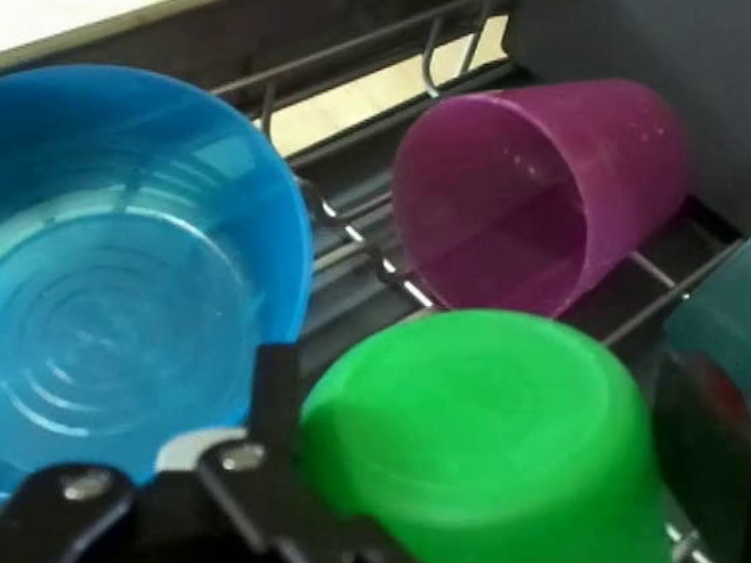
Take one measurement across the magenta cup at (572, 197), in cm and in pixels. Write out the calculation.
Actual span: about 9.7 cm
Edges: (397, 217), (688, 185)
Span in pixels = sqrt((688 - 397)^2 + (217 - 185)^2) = 293 px
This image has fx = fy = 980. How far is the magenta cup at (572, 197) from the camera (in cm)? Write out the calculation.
Distance = focal length * actual span / span in pixels = 980 * 9.7 / 293 = 32.4 cm
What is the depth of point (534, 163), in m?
0.367
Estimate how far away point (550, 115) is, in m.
0.284
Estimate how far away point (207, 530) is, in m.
0.116
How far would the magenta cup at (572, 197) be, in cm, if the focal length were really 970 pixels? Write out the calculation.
Distance = focal length * actual span / span in pixels = 970 * 9.7 / 293 = 32.1 cm
